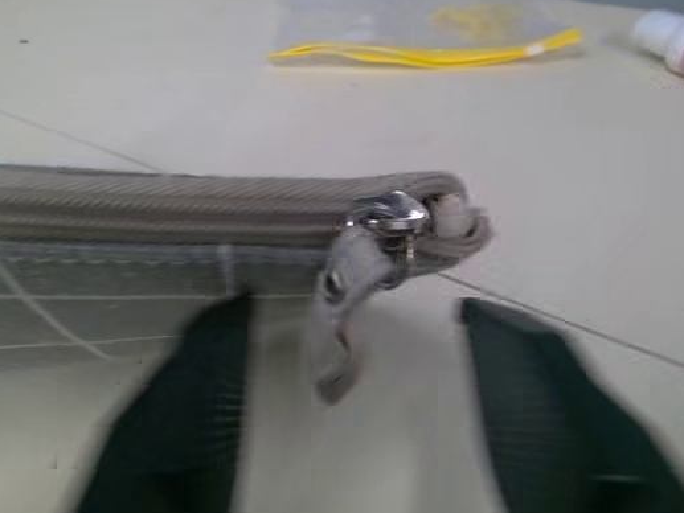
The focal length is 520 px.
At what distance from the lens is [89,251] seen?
78 mm

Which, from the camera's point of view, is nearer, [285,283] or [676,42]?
[285,283]

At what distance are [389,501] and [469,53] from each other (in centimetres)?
34.9

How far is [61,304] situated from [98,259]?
2.2cm

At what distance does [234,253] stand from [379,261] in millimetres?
23

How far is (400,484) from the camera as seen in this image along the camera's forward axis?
14.8cm

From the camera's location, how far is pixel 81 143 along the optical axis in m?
0.316

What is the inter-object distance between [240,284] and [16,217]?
0.124ft

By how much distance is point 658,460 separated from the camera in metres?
0.068

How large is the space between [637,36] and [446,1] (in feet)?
0.521

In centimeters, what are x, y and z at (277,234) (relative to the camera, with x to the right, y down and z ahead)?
(-1.0, -0.3, 8.5)

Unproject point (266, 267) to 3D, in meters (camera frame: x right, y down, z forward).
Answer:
(-0.013, 0.002, 0.089)

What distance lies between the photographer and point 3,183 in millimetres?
73

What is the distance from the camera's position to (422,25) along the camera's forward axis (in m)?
0.441

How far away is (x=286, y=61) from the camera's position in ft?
1.321

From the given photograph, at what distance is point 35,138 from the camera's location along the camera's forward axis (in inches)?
12.58

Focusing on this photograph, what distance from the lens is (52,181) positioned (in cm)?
7.6

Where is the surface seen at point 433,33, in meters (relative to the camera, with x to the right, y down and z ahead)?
(0.072, -0.178, 0.429)

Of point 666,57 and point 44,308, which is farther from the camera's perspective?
point 666,57

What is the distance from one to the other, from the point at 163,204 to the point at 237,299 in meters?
0.024

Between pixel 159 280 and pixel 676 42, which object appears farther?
pixel 676 42
